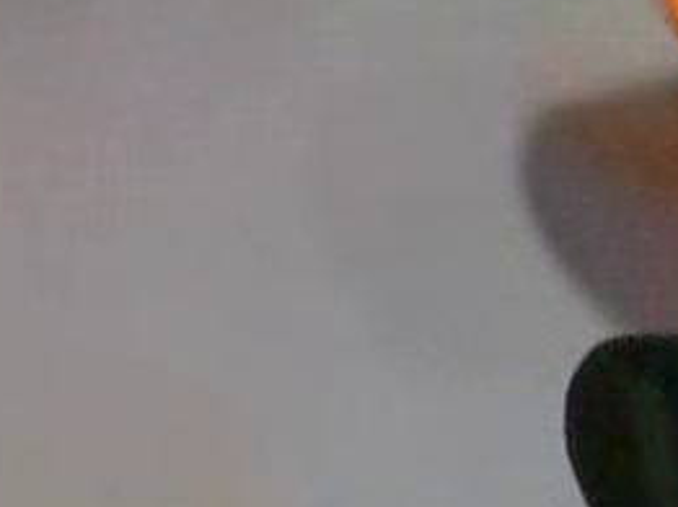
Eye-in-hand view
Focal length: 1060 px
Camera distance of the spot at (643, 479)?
around 0.095 m
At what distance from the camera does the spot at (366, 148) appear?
around 0.338 m
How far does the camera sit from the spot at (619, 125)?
around 0.345 m
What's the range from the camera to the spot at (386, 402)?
around 0.244 m
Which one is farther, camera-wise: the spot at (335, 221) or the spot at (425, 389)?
the spot at (335, 221)
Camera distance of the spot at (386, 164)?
around 0.330 m
